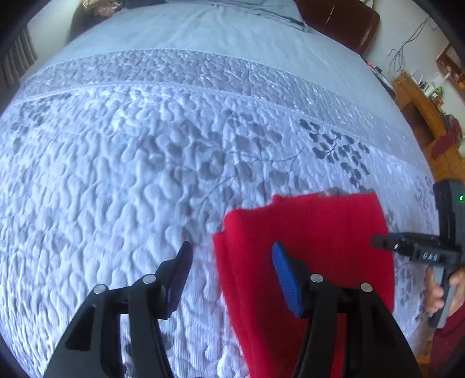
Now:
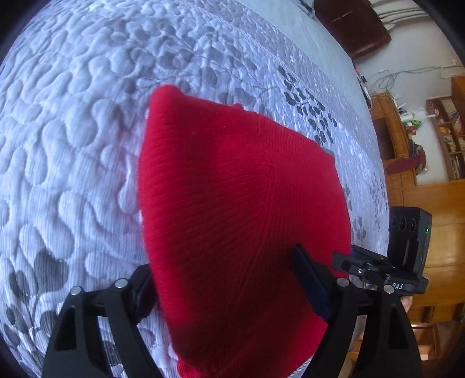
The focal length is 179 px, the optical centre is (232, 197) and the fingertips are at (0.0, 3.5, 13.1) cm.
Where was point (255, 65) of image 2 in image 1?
[279, 133]
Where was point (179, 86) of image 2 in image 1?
[224, 194]
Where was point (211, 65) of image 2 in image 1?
[243, 158]
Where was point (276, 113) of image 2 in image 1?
[310, 177]
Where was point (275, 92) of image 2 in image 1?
[304, 154]
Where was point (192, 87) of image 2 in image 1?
[234, 190]
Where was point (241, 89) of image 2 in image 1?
[274, 170]
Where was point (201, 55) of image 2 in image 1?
[231, 150]
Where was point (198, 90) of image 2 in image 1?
[240, 191]
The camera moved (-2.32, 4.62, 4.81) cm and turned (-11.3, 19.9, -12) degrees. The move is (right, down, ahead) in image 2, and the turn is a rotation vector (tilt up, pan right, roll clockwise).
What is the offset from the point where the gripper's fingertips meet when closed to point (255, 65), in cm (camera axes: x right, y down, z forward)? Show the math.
Match in image 1: (279, 133)
Lens distortion: too large to triangulate
Depth by eye ≈ 19.8 cm
Right of the camera ≈ 3.3 cm
Down from the camera ≈ -18.5 cm
From the fingertips = (right, down, depth) - fingertips = (3.3, -18.5, 19.8) - (0.0, 3.5, 13.1) = (3.3, -22.0, 6.7) cm
Between the fingers? no
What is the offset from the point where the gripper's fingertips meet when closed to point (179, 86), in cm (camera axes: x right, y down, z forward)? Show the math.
Match in image 1: (224, 194)
Lens distortion: too large to triangulate
Depth by eye ≈ 12.6 cm
Right of the camera ≈ -4.5 cm
Down from the camera ≈ -9.5 cm
From the fingertips = (right, down, depth) - fingertips = (-4.5, -9.5, 12.6) - (0.0, 3.5, 13.1) = (-4.5, -13.0, -0.5) cm
Between the fingers? no
